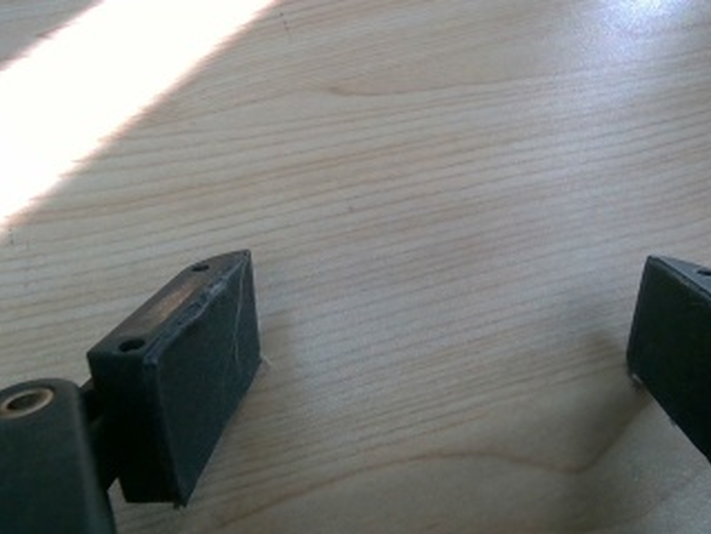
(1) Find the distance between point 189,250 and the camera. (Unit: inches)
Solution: approximately 4.6 inches
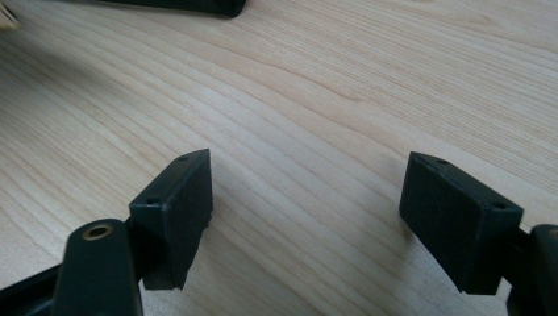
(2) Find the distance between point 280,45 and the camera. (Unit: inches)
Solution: approximately 5.8 inches
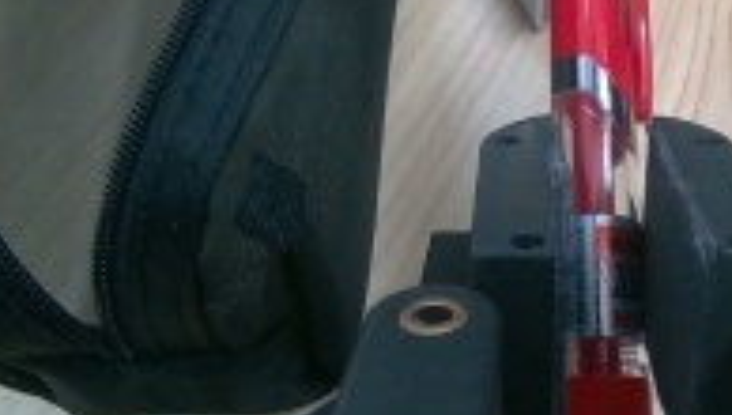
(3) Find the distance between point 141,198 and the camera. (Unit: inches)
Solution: approximately 4.5 inches
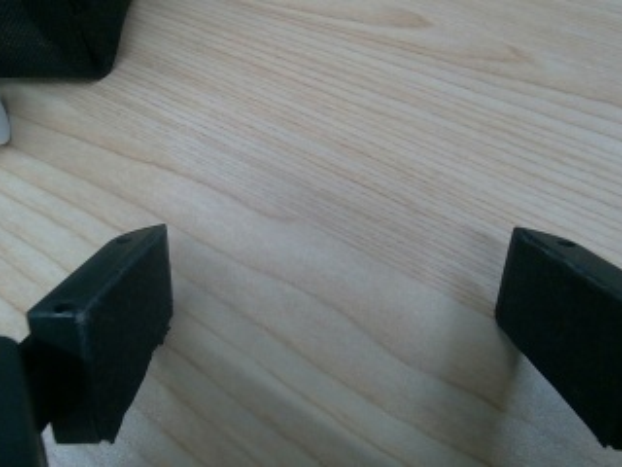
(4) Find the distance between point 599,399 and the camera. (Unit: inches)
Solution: approximately 2.6 inches
